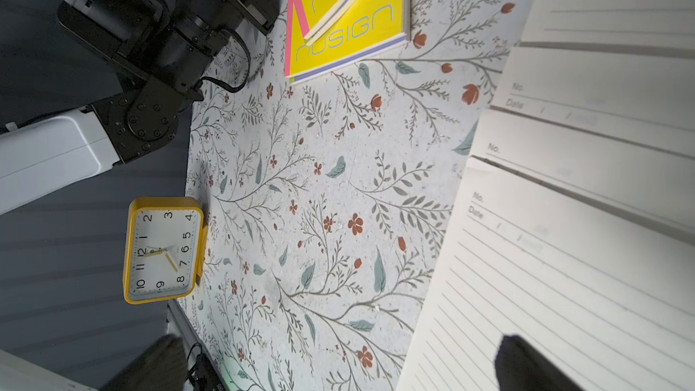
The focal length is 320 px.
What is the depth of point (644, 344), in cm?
13.7
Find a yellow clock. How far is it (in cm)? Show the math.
Position in the image: (163, 249)
Endpoints: (162, 300), (167, 198)
Size in the image = sqrt((167 - 162)**2 + (300 - 198)**2) = 102 px
Real size ~ 15.5 cm
Depth = focal length * real size / size in the image = 320 * 15.5 / 102 = 48.6 cm
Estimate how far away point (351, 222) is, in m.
0.274
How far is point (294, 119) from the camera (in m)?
0.343
